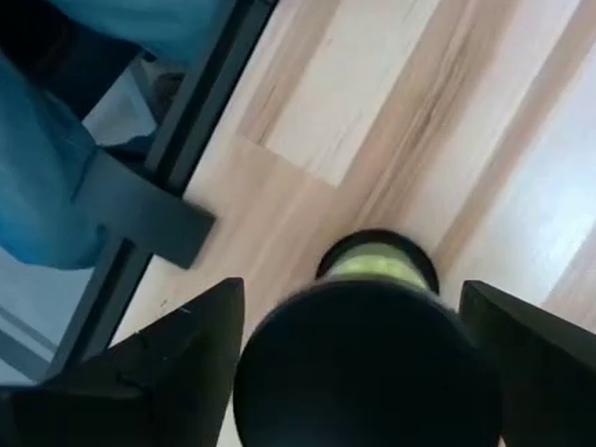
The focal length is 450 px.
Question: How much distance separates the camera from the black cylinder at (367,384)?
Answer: 0.071 m

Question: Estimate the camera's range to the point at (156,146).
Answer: 0.183 m

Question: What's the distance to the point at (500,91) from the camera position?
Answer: 0.157 m

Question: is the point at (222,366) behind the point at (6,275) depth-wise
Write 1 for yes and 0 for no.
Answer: 0

